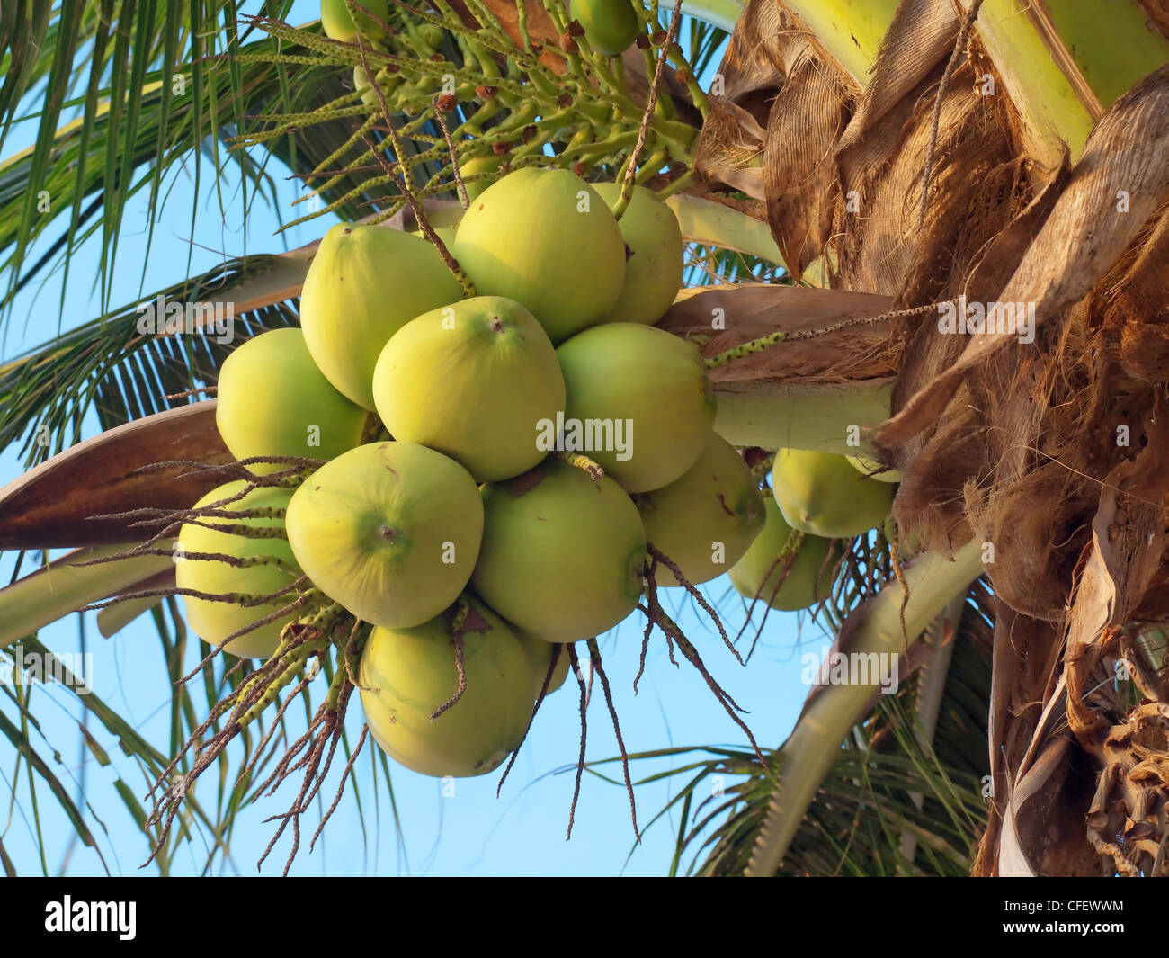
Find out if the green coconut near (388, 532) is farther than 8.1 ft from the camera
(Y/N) N
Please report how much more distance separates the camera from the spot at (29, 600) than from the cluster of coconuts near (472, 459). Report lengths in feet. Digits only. 1.5
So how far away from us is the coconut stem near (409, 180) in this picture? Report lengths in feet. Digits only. 5.9
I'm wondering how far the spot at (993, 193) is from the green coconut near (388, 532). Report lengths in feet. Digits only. 2.7
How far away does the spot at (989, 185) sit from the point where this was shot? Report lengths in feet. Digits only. 6.5
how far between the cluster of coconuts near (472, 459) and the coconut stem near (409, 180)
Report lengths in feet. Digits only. 1.0
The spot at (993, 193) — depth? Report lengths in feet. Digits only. 6.5
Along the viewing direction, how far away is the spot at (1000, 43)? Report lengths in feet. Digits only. 6.1
